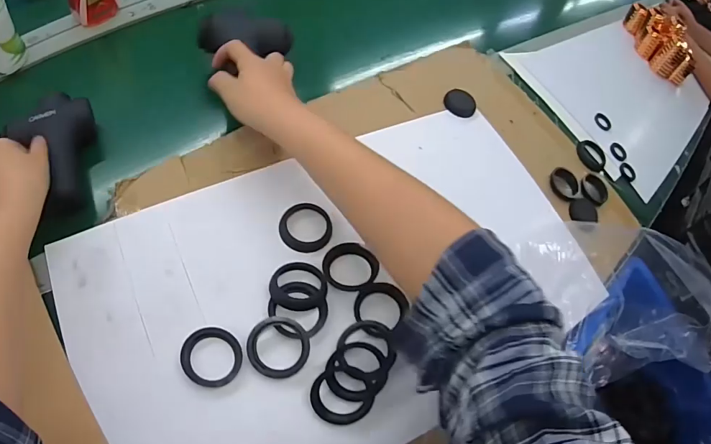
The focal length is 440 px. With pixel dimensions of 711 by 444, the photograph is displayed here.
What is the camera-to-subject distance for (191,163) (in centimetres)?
42.2

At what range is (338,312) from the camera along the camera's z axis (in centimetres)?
37.0

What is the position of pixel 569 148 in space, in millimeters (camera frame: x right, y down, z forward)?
(296, -94, 545)

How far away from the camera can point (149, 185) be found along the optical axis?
0.401 meters

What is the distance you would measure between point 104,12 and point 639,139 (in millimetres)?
838

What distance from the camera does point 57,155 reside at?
1.158ft

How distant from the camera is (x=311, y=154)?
34.4 cm

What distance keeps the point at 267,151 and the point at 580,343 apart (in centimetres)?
38.9

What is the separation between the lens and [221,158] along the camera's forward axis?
0.435 meters

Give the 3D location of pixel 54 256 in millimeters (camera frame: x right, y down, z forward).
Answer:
(-279, 36, 344)

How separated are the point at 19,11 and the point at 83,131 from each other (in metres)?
0.421

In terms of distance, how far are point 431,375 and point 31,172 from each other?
359 mm

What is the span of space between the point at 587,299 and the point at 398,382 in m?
0.236

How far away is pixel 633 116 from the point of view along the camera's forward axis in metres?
0.628

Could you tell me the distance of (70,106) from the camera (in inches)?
15.17

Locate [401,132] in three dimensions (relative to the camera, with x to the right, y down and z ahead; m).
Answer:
(0.054, -0.100, 0.494)

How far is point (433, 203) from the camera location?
0.306 m
